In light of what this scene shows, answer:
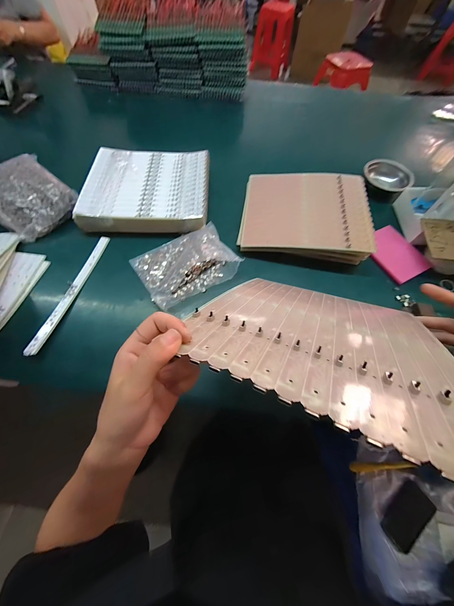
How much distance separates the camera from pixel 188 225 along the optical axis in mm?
516

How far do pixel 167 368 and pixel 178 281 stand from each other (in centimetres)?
30.1

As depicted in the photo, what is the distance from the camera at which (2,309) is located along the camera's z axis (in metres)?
0.430

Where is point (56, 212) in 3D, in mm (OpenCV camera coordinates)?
(-400, -212, 522)

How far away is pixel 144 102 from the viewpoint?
0.905m

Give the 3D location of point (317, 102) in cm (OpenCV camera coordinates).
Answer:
(49.1, -109.0, 121.1)

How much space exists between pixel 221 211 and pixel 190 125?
0.411m

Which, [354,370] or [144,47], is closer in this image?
[354,370]

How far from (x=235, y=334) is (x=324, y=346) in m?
0.081

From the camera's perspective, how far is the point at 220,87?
863 mm

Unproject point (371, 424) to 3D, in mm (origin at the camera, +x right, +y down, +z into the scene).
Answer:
(86, 72, 133)

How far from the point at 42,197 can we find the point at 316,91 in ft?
4.656

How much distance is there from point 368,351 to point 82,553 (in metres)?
0.395

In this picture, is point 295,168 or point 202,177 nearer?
point 202,177

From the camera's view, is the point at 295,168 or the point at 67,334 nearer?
the point at 67,334

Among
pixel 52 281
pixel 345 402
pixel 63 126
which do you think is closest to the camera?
pixel 345 402

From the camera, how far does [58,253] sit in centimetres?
50.8

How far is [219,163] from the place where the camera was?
1.113 metres

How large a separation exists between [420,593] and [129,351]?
0.914 m

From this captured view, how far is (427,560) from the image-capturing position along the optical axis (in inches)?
21.34

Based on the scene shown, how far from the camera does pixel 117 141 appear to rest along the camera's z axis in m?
0.986

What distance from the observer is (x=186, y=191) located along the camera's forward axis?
0.544 metres

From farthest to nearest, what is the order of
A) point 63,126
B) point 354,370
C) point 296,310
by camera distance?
point 63,126 > point 296,310 > point 354,370
